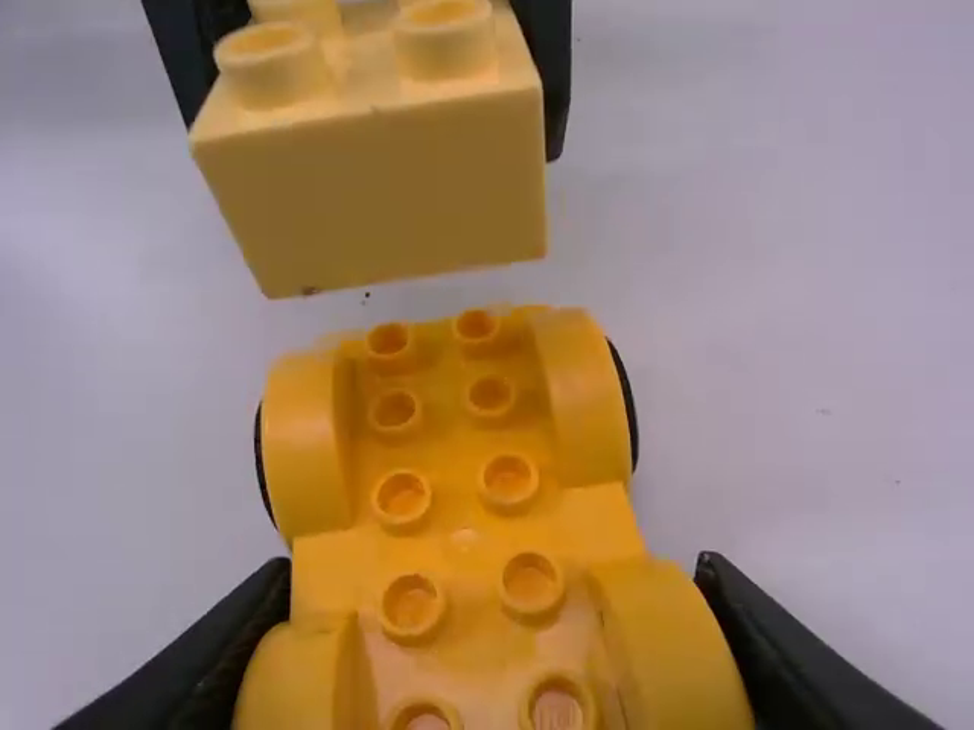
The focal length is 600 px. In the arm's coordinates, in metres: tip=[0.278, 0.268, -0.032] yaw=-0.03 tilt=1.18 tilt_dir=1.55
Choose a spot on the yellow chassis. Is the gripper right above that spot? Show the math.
Yellow chassis: at (464, 519)
Where the gripper would land: (493, 590)
Offset right in the picture ≈ -0.003 m
Offset up in the picture ≈ 0.004 m
Picture right, in the arm's axes = (cos(yaw), sin(yaw)) = (cos(-0.03), sin(-0.03)) = (1.000, -0.030)
Picture up, in the arm's axes = (-sin(yaw), cos(yaw)) = (0.030, 1.000)
Move = offset right × picture right + offset up × picture up = -0.003 × (1.000, -0.030) + 0.004 × (0.030, 1.000) = (-0.003, 0.004) m
New position = tip + move = (0.278, 0.268) + (-0.003, 0.004) = (0.275, 0.272) m
Distance to move = √((-0.003)² + 0.004²) = 0.005 m
Lined up (within 0.02 m)? 0.005 < 0.02, so yes
